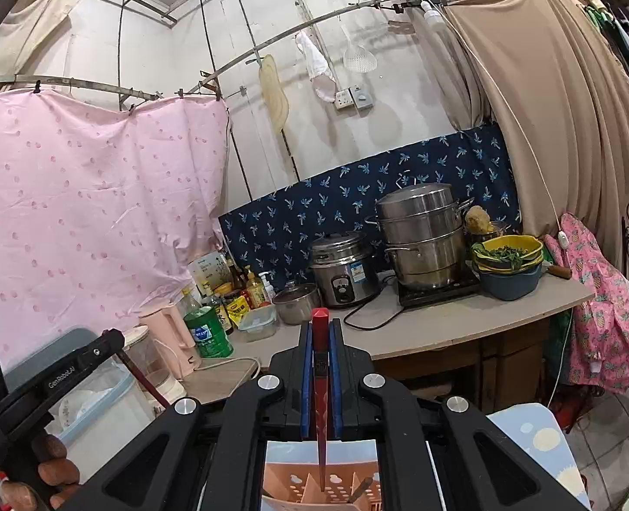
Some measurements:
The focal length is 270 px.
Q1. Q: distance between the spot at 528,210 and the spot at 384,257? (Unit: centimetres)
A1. 69 cm

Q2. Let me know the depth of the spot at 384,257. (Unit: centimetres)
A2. 121 cm

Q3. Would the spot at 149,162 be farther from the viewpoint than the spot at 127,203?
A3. Yes

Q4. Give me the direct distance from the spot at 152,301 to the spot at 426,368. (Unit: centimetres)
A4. 99 cm

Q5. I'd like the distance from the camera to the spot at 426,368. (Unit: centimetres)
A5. 74 cm

